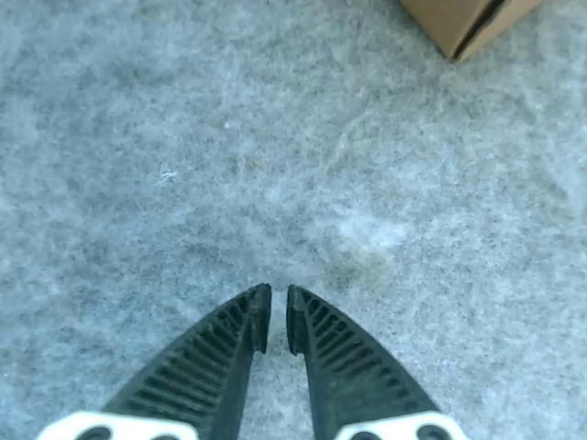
depth from camera for the spot at [429, 420]
[m] 0.077 m
quick q: the spot at [92, 202] under 0.08 m from the cam? no
Let me know the depth of the spot at [539, 350]. [m] 0.131 m
